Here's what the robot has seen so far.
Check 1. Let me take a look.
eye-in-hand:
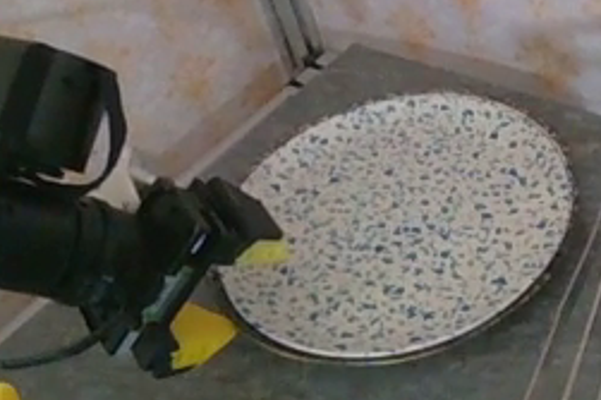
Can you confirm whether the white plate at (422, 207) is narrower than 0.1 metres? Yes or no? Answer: no
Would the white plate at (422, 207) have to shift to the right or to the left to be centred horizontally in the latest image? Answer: left
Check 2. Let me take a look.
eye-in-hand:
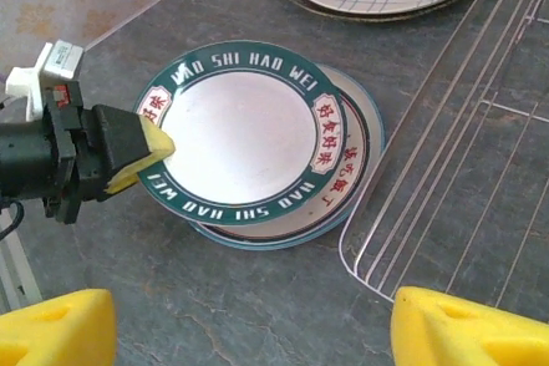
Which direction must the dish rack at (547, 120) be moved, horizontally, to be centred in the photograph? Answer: left
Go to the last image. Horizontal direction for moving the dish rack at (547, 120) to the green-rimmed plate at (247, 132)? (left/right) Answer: left
